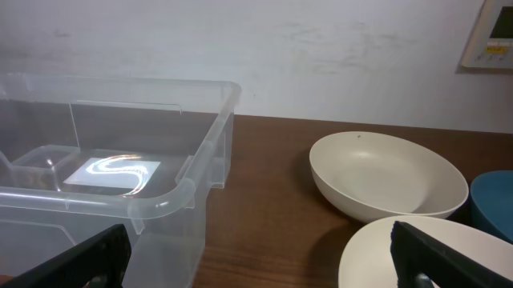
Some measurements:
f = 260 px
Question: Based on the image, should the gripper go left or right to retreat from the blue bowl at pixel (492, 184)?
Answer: left

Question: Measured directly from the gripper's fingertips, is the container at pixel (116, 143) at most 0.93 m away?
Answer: yes

